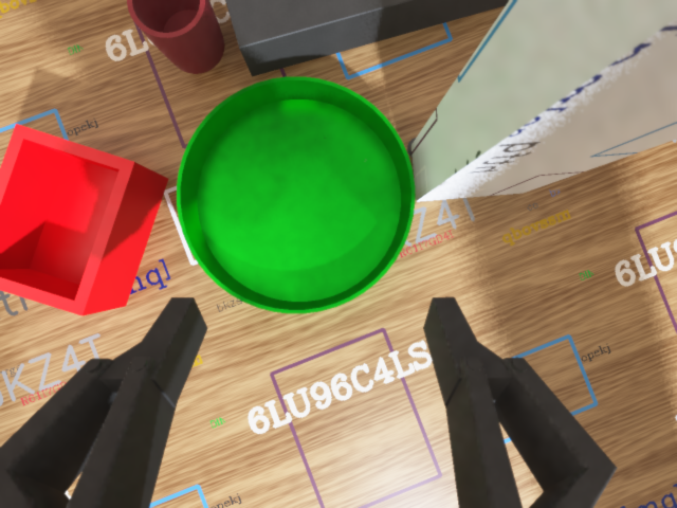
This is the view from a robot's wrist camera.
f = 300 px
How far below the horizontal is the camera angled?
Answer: roughly 89 deg
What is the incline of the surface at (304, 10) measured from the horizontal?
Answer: roughly 0 deg
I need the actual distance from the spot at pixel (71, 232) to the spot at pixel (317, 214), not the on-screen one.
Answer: roughly 0.141 m
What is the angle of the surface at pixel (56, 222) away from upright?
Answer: roughly 90 deg
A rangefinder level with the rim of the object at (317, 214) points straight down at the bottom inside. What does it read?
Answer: roughly 0.015 m
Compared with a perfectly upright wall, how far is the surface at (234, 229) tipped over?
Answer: roughly 90 deg
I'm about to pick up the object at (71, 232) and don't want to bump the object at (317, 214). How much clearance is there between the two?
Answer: roughly 0.016 m
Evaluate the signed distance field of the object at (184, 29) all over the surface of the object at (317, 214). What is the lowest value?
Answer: roughly 0.030 m
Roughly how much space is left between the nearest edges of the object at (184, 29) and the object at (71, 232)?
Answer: roughly 0.062 m
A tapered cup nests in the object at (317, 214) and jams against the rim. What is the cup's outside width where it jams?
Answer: roughly 0.123 m
